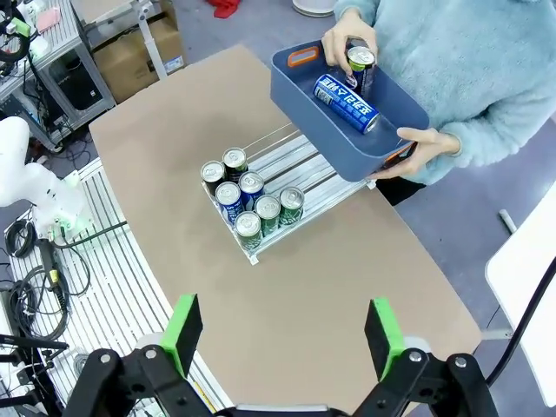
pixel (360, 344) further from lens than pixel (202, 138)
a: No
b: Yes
a: No
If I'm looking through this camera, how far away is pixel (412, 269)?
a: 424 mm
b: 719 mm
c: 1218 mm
b: 719 mm
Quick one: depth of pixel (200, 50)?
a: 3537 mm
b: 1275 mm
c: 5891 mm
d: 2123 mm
d: 2123 mm
